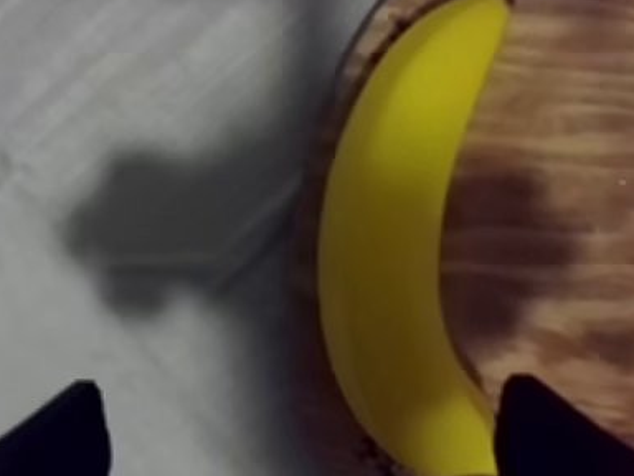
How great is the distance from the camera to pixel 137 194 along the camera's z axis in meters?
0.202

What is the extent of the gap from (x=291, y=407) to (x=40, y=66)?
0.143 metres

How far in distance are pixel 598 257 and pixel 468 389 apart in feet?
0.197

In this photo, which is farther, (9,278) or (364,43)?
(9,278)

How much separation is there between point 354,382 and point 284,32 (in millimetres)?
106

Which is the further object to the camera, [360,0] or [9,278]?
[9,278]

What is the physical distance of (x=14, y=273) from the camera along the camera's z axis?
0.694 feet

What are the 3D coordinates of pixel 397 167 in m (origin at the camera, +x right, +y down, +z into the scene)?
(0.019, -0.017, 0.155)

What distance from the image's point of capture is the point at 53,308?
21.2 centimetres

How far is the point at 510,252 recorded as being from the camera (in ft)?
0.633

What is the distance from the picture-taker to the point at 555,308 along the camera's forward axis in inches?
7.65

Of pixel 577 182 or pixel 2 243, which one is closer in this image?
pixel 577 182

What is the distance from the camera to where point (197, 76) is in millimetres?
194

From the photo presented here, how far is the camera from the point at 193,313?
0.679ft

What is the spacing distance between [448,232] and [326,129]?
49mm

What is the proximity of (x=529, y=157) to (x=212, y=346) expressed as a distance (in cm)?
11.8

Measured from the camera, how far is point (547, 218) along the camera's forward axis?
19.0cm

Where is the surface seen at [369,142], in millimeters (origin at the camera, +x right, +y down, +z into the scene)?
(13, -23, 157)

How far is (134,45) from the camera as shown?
0.639 feet

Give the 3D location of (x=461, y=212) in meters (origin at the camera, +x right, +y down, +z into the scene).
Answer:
(0.044, -0.008, 0.193)

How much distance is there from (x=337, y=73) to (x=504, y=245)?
2.88 inches
